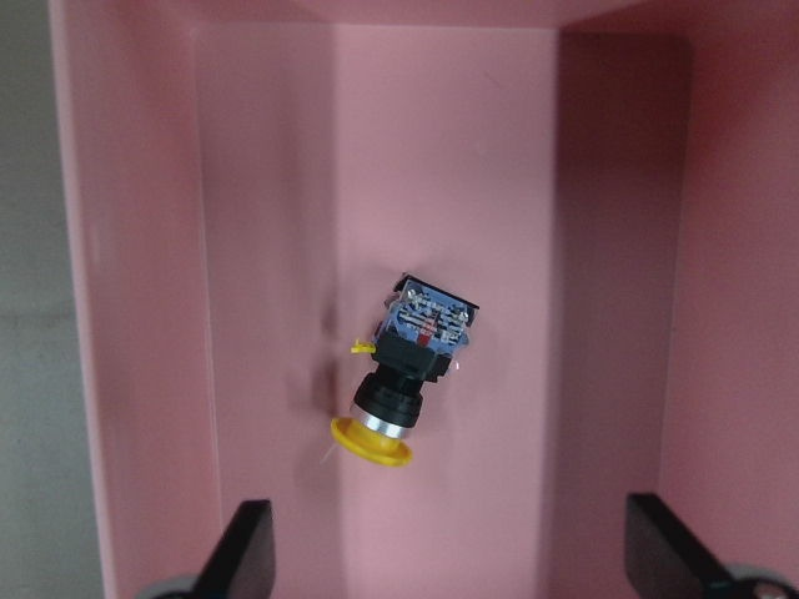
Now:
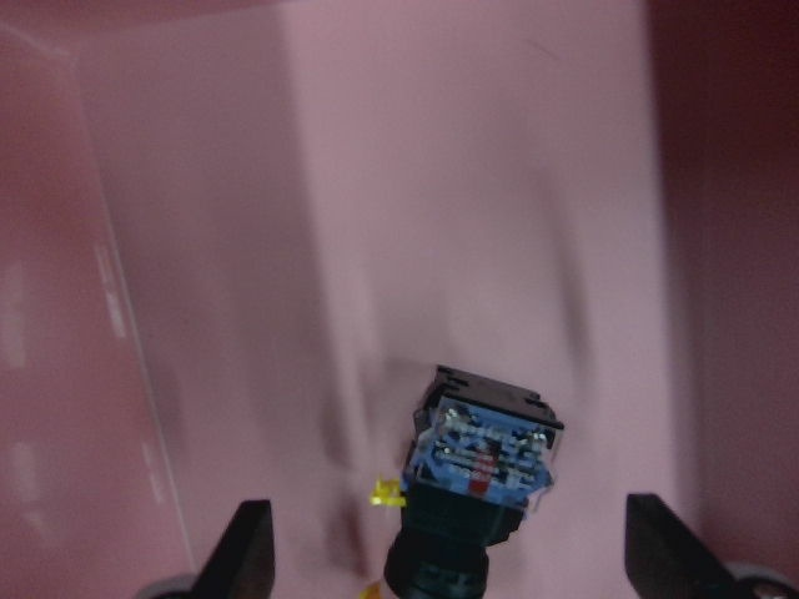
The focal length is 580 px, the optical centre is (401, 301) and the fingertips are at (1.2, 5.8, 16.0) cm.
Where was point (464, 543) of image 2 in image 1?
[410, 378]
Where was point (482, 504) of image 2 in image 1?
[424, 350]
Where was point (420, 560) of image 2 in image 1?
[380, 385]
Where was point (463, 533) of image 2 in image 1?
[411, 368]
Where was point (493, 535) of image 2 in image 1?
[429, 372]
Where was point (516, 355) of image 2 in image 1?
[455, 272]
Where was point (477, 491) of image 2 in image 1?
[422, 342]
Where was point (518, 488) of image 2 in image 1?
[448, 343]
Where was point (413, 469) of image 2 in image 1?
[384, 327]
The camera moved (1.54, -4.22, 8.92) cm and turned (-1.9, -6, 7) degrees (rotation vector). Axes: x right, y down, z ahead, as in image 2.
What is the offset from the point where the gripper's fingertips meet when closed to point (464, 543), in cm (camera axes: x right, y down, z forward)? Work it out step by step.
Match in image 1: (410, 378)
Lens distortion: small
Without the rotation = (410, 378) rotated by (1.9, 6, -7) degrees = (479, 354)
Shift in y = 354 - 543 = -189 px
Pixels from centre = 354 - 301 = 53 px
Depth = (focal length * move down - pixels from centre * move ahead) / shift = (580 * (-4.22) - 53 * 8.92) / (-189) = (-2447.6 - 472.76) / (-189) = -2920.36 / (-189) = 15.5 cm
Right of the camera = (x - centre x) * depth / focal length = (464 - 401) * 15.5 / 580 = 1.7 cm
Down from the camera = (y - centre y) * depth / focal length = (543 - 301) * 15.5 / 580 = 6.5 cm
Offset = (right, down, depth) - fingertips = (1.7, 6.5, 15.5) - (1.2, 5.8, 16.0) = (0.5, 0.7, -0.5) cm
Between the fingers? yes
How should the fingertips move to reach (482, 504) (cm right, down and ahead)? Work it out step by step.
Match in image 1: (424, 350)
Lens distortion: small
Without the rotation = (424, 350) rotated by (1.9, 6, -7) degrees = (490, 324)
Shift in y = 324 - 504 = -180 px
Pixels from centre = 324 - 301 = 23 px
Depth = (focal length * move down - pixels from centre * move ahead) / shift = (580 * (-4.22) - 23 * 8.92) / (-180) = (-2447.6 - 205.16) / (-180) = -2652.76 / (-180) = 14.7 cm
Right of the camera = (x - centre x) * depth / focal length = (482 - 401) * 14.7 / 580 = 2.1 cm
Down from the camera = (y - centre y) * depth / focal length = (504 - 301) * 14.7 / 580 = 5.1 cm
Offset = (right, down, depth) - fingertips = (2.1, 5.1, 14.7) - (1.2, 5.8, 16.0) = (0.9, -0.7, -1.3) cm
Between the fingers? yes
